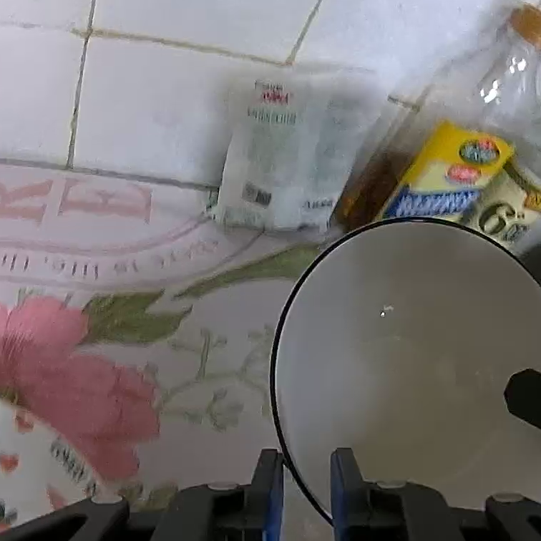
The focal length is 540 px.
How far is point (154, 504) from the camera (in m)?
0.306
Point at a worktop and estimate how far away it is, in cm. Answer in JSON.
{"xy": [25, 237], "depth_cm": 36.1}
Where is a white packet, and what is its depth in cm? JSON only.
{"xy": [289, 152], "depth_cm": 38.4}
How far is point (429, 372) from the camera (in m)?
0.202
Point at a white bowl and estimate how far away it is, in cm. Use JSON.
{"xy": [411, 360], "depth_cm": 20.2}
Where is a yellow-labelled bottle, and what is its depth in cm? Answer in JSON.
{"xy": [469, 174], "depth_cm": 39.4}
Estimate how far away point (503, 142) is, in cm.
37.1
